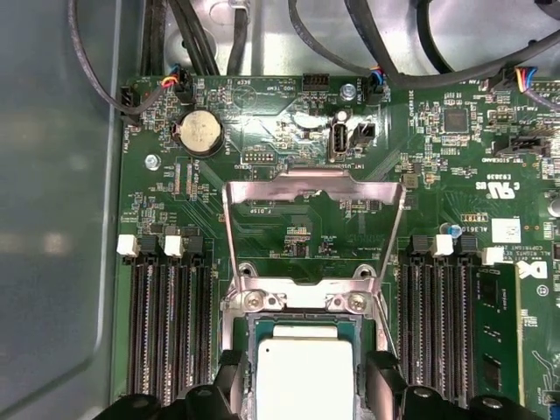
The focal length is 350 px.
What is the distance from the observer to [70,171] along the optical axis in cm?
13.5

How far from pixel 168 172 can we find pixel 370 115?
102 millimetres

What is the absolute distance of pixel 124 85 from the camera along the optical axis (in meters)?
0.17

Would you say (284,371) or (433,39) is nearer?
(284,371)

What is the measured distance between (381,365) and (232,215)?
0.09 m

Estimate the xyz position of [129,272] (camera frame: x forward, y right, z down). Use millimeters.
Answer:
(162, -71, 27)

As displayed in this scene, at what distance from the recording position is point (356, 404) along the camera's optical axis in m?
0.15

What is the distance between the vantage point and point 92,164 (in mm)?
151

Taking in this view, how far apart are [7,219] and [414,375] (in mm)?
168

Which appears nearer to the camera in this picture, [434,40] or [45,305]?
[45,305]

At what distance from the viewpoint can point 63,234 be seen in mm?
131

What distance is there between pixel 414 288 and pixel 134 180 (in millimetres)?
142

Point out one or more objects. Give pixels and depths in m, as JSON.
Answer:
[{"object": "cpu cover", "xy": [314, 185], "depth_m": 0.162}]

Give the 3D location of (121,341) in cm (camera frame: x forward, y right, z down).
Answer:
(16.0, -7.4, 5.9)

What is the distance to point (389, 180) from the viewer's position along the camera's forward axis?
165 millimetres

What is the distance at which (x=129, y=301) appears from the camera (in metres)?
0.16

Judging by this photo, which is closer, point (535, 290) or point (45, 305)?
point (45, 305)

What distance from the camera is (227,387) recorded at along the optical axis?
113 mm
